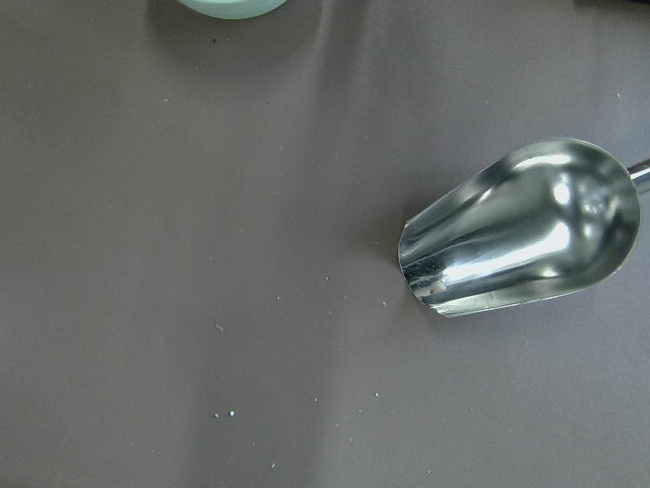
Q1. please estimate depth for the spot at (505, 366)
Tell me briefly.
A1. About 322 mm from the camera.

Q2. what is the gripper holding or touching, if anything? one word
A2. Nothing

Q3. How far is the metal scoop located at (524, 229) from where the picture was taken? Tell me briefly.
A3. The depth is 302 mm.

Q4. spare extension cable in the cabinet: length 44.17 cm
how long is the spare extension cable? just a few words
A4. 44.17 cm

Q5. Estimate depth: the spot at (350, 279). Tell me briefly.
A5. That's 333 mm.

Q6. From the camera, how far is the spot at (549, 219)? Tell me briefly.
A6. 300 mm from the camera.

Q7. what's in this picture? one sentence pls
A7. A shiny metal scoop lies on a grey-brown surface dotted with small pale specks, with part of a pale green rounded object at the top edge.

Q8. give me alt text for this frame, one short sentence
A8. Metal scoop resting on a speckled grey-brown surface.

